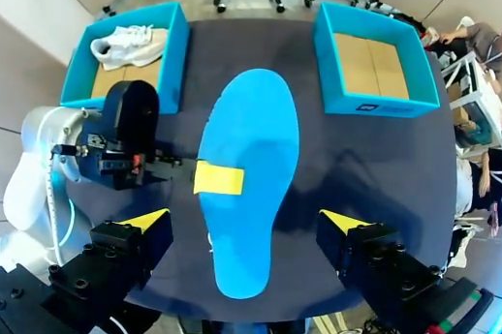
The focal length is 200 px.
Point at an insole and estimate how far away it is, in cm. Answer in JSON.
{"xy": [256, 164], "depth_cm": 17.4}
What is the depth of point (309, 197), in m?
0.50
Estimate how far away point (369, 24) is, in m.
0.50
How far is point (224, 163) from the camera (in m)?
0.17
